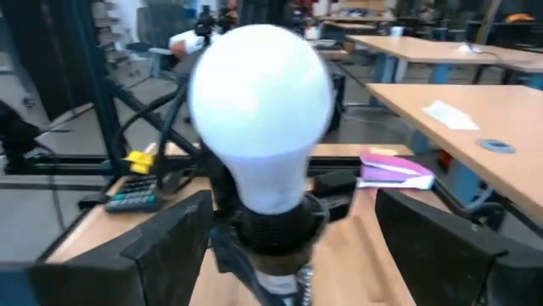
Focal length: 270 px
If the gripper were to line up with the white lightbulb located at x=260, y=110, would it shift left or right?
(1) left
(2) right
(1)
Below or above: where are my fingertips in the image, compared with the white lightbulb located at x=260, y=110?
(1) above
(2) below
(2)
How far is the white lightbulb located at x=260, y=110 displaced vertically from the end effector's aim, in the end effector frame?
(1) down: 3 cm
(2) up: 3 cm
(2)
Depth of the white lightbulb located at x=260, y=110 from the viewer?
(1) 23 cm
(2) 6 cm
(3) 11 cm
(3)
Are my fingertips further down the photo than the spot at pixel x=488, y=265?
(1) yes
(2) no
(2)
